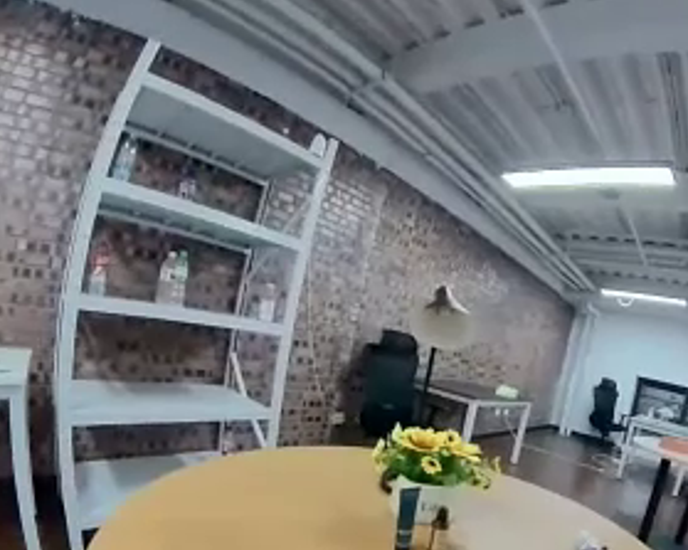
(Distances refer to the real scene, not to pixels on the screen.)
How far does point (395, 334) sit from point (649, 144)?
2.508 metres

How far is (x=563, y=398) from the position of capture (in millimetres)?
5140

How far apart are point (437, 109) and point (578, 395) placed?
4.675 m

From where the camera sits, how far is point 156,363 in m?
2.183

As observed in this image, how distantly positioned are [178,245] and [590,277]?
5.467 meters

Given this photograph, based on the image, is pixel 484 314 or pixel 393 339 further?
pixel 484 314

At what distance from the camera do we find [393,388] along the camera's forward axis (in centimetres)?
276.7

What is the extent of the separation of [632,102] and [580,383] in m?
4.514

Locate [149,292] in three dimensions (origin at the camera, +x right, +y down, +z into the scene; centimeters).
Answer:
(-108.4, 4.8, 219.0)

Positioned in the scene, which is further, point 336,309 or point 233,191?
point 336,309

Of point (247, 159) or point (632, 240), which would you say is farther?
point (632, 240)

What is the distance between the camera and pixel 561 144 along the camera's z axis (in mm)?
2915

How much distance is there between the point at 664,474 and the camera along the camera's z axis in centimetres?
158.4

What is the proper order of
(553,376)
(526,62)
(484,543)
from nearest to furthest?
(484,543)
(526,62)
(553,376)

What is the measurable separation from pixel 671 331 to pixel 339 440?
508.0cm

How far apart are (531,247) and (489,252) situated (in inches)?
28.20

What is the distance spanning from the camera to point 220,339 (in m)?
2.420

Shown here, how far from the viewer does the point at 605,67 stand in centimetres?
201.5

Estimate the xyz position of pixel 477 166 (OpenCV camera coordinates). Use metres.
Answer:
(1.014, -0.924, 3.019)

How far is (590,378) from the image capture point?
16.028ft

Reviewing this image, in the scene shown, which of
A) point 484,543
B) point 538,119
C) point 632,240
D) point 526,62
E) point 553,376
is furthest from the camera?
point 553,376

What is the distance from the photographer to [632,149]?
2.509 metres

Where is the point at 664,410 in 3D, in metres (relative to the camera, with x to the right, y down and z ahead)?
(4.612, 1.738, 3.844)
